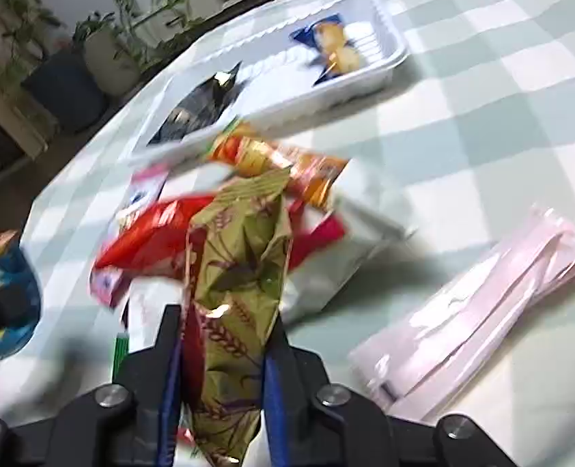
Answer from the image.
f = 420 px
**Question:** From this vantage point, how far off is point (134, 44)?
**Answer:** It's roughly 210.5 cm from the lens.

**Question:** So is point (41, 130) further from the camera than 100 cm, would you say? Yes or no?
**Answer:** yes

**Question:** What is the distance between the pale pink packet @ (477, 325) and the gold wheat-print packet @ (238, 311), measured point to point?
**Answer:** 9.9 cm

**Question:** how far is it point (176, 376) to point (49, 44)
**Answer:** Just about 286.8 cm.

